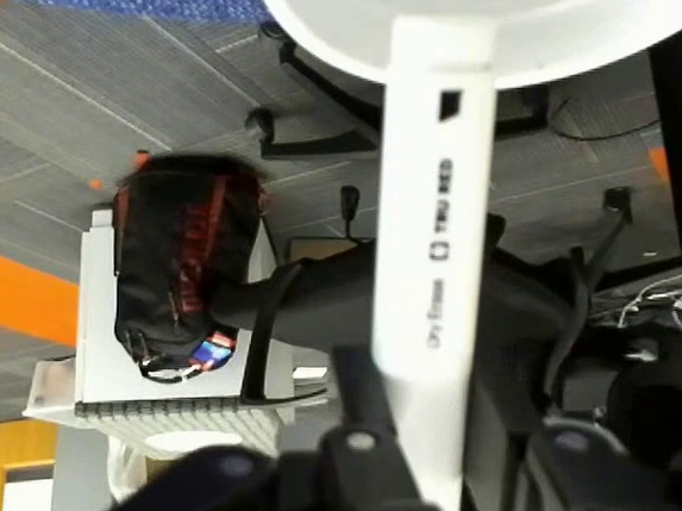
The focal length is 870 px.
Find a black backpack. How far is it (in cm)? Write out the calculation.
Location: (191, 195)
Edges: (116, 268), (246, 268)
Size in pixels = 246 - 116 = 130 px
Physical size ≈ 33.2 cm
Distance from the camera = focal length × physical size / size in pixels = 870 × 33.2 / 130 = 222.2 cm
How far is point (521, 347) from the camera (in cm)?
166.2
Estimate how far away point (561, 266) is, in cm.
166.6
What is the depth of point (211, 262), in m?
2.115
